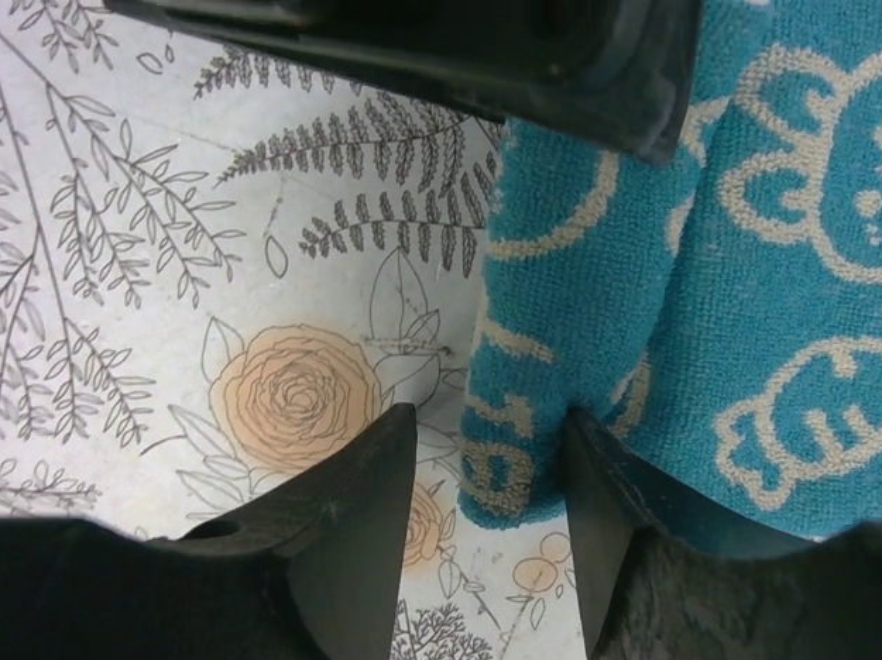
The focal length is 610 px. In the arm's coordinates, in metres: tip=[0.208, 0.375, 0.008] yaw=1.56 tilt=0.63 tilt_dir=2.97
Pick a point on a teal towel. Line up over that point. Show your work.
Teal towel: at (793, 299)
Going straight down, the gripper lands at: (486, 416)
Gap right in the image ≈ 0.071 m
Gap up in the image ≈ 0.030 m
Image right, in the arm's axes = (cos(yaw), sin(yaw)) = (cos(1.56), sin(1.56)) = (0.011, 1.000)
Image up, in the arm's axes = (-sin(yaw), cos(yaw)) = (-1.000, 0.011)
Move = gap right · image right + gap up · image up = 0.071 · (0.011, 1.000) + 0.030 · (-1.000, 0.011) = (-0.029, 0.071) m
Target = tip + move = (0.208, 0.375) + (-0.029, 0.071) = (0.179, 0.446) m
Distance to move = √((-0.029)² + 0.071²) = 0.077 m
Lined up before the move (within 0.02 m)? 0.077 ≥ 0.02, so no
